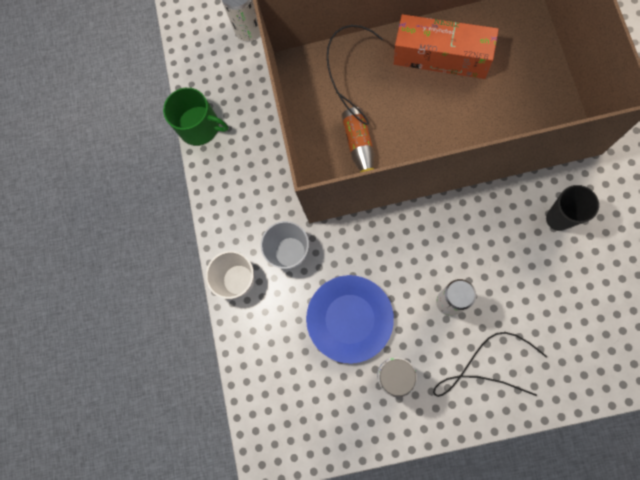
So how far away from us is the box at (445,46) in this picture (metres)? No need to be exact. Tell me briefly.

It's 1.10 meters away.

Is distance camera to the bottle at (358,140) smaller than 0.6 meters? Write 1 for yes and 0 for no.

0

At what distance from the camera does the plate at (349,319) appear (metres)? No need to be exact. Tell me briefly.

Estimated at 1.08 meters.

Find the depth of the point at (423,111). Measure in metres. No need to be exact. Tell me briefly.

Roughly 1.16 meters from the viewpoint.

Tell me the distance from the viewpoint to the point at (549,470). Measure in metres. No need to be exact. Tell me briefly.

It's about 1.61 meters away.

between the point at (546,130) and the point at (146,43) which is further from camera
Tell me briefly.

It would be the point at (146,43).

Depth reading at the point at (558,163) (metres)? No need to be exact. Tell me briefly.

Somewhere near 1.10 meters.

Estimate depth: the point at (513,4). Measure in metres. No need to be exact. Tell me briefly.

About 1.19 meters from the camera.

